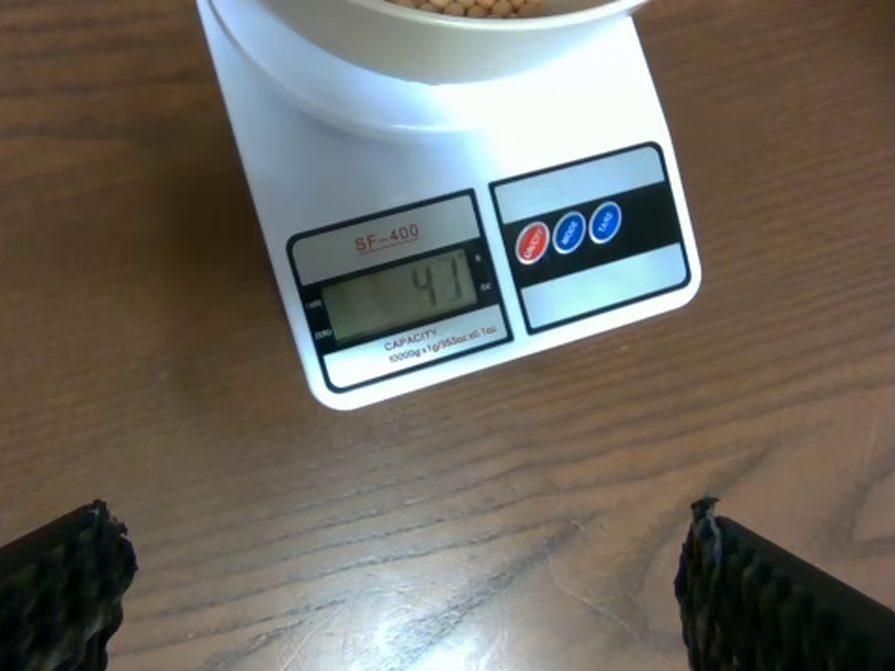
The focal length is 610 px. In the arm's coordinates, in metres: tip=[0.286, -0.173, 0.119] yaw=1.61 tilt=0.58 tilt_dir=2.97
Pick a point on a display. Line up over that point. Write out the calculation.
Display: at (418, 289)
Spot straight below the gripper: (357, 468)
Gap right in the picture ≈ 0.018 m
Gap up in the picture ≈ 0.062 m
Picture right, in the arm's axes = (cos(yaw), sin(yaw)) = (cos(1.61), sin(1.61)) = (-0.039, 0.999)
Picture up, in the arm's axes = (-sin(yaw), cos(yaw)) = (-0.999, -0.039)
Move = gap right × picture right + gap up × picture up = 0.018 × (-0.039, 0.999) + 0.062 × (-0.999, -0.039) = (-0.063, 0.016) m
New position = tip + move = (0.286, -0.173) + (-0.063, 0.016) = (0.223, -0.157) m
Length of the move = √((-0.063)² + 0.016²) = 0.065 m
Lined up already (within 0.02 m)? 0.065 ≥ 0.02, so no
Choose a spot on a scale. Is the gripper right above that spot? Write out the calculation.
Scale: at (472, 204)
Spot straight below the gripper: (357, 468)
Gap right in the picture ≈ 0.037 m
Gap up in the picture ≈ 0.093 m
Picture right, in the arm's axes = (cos(yaw), sin(yaw)) = (cos(1.61), sin(1.61)) = (-0.039, 0.999)
Picture up, in the arm's axes = (-sin(yaw), cos(yaw)) = (-0.999, -0.039)
Move = gap right × picture right + gap up × picture up = 0.037 × (-0.039, 0.999) + 0.093 × (-0.999, -0.039) = (-0.094, 0.033) m
New position = tip + move = (0.286, -0.173) + (-0.094, 0.033) = (0.192, -0.140) m
Length of the move = √((-0.094)² + 0.033²) = 0.100 m
Lined up (within 0.02 m)? 0.100 ≥ 0.02, so no
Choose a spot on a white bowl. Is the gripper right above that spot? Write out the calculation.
White bowl: at (427, 47)
Spot straight below the gripper: (357, 468)
Gap right in the picture ≈ 0.008 m
Gap up in the picture ≈ 0.106 m
Picture right, in the arm's axes = (cos(yaw), sin(yaw)) = (cos(1.61), sin(1.61)) = (-0.039, 0.999)
Picture up, in the arm's axes = (-sin(yaw), cos(yaw)) = (-0.999, -0.039)
Move = gap right × picture right + gap up × picture up = 0.008 × (-0.039, 0.999) + 0.106 × (-0.999, -0.039) = (-0.106, 0.004) m
New position = tip + move = (0.286, -0.173) + (-0.106, 0.004) = (0.180, -0.169) m
Length of the move = √((-0.106)² + 0.004²) = 0.106 m
Lined up (within 0.02 m)? 0.106 ≥ 0.02, so no
